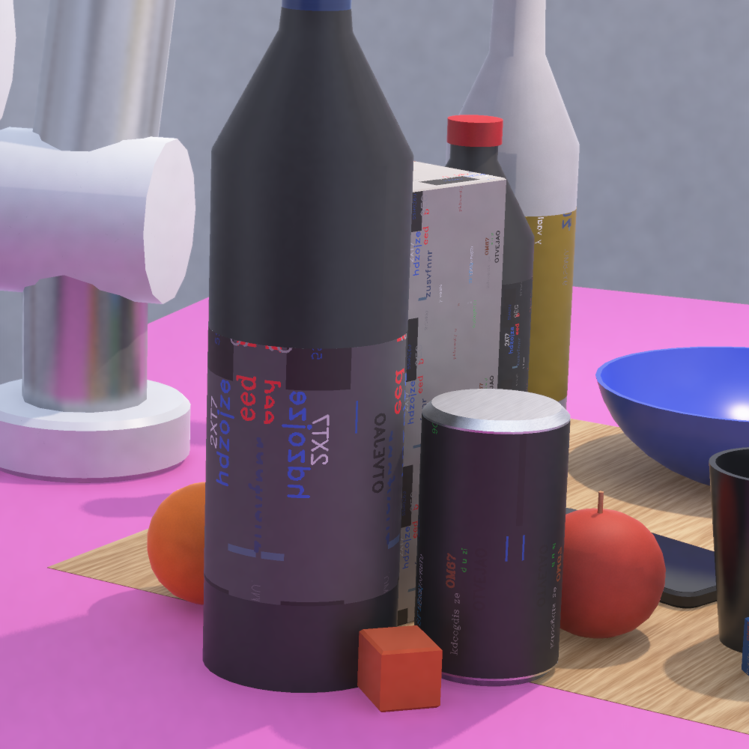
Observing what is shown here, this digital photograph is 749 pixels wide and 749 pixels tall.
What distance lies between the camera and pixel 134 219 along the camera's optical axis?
1.45m

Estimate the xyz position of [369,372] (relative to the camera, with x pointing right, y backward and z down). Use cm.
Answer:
(-0.2, -114.4, -0.1)

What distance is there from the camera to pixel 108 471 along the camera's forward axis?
1481 millimetres

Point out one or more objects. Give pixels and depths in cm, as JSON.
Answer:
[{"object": "can", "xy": [492, 533], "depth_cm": 116.3}, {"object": "bottle", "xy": [305, 362], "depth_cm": 113.3}]

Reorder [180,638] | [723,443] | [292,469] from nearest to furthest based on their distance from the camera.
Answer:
[292,469], [180,638], [723,443]

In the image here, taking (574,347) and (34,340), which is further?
(574,347)

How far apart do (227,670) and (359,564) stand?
7.8 centimetres

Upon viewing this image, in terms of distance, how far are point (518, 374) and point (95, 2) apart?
1.031 feet

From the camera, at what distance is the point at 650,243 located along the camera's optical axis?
12.778 feet

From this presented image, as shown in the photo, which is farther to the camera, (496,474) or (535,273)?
(535,273)

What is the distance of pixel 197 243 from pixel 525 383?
256.5 centimetres

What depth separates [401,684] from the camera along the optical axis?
1.15m

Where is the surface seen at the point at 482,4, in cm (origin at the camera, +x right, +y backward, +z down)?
(15.7, -385.1, -53.5)

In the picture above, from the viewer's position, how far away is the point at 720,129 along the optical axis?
12.607 feet

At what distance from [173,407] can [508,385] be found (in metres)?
0.20

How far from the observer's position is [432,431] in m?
1.17

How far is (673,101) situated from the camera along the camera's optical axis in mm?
3843

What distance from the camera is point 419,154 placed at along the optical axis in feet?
12.84
